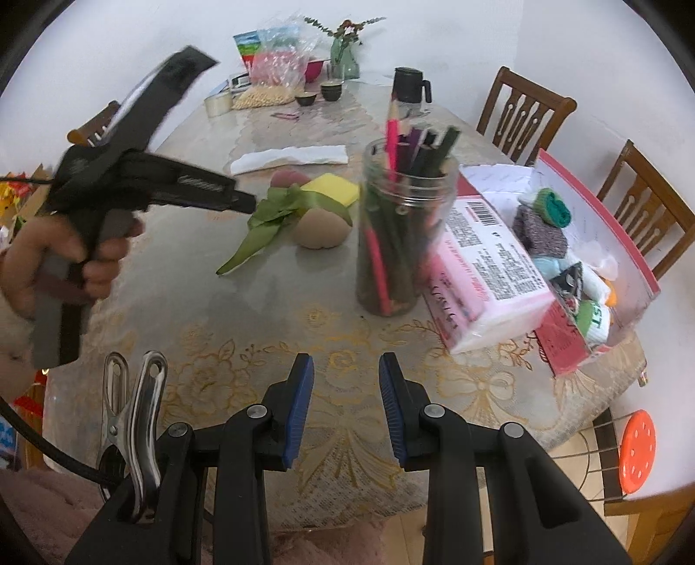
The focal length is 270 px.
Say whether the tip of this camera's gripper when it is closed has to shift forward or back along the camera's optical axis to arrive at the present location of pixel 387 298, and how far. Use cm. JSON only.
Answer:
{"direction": "forward", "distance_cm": 8.2}

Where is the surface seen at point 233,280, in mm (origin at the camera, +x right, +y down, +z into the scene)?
(-116, -11, 253)

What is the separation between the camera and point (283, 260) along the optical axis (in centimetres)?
26.8

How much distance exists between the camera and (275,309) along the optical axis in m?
0.23

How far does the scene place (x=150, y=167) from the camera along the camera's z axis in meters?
0.10

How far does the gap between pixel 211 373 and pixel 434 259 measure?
8.17 inches

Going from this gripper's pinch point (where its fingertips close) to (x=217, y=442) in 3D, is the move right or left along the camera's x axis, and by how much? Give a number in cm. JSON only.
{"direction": "left", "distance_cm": 4.1}

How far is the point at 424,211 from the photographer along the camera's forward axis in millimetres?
138

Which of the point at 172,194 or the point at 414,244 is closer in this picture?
the point at 172,194

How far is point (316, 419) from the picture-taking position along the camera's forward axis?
0.18 metres

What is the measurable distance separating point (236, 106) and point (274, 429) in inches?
33.67

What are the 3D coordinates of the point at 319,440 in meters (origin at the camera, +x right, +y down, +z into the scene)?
(-0.021, 0.108, 0.172)

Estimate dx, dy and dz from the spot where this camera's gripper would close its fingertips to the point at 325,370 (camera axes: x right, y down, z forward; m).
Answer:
(-0.019, 0.025, 0.074)

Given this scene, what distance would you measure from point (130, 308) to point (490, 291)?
1.178 feet

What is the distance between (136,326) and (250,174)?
10.93 inches

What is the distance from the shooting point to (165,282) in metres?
0.25

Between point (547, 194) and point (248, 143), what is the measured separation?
51.2 cm

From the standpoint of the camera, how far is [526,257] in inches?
7.85

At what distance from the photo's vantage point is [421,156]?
5.49 inches

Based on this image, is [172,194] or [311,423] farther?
[311,423]

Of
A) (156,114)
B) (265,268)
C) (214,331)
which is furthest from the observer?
(265,268)

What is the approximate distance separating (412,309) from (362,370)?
0.240 feet

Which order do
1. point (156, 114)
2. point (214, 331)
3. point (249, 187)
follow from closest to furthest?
point (156, 114)
point (214, 331)
point (249, 187)

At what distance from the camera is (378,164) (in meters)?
0.13

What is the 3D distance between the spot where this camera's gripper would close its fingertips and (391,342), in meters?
0.10

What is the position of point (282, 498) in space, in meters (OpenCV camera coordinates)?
(-0.047, 0.148, 0.145)

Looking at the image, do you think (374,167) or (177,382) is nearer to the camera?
(374,167)
